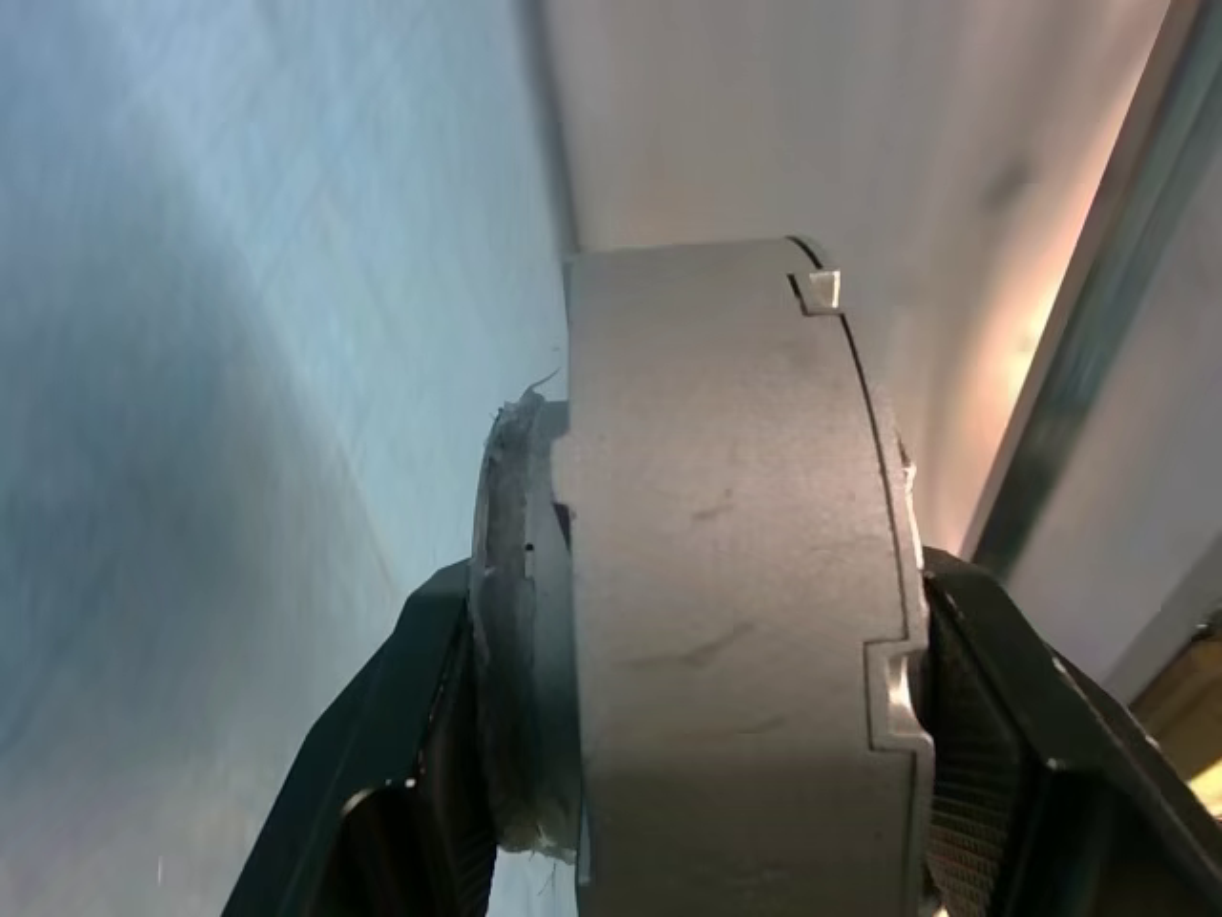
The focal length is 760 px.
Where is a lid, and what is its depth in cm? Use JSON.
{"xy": [510, 652], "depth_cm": 7.5}
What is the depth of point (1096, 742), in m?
0.06
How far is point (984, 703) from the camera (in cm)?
6.7
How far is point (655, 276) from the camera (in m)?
0.09
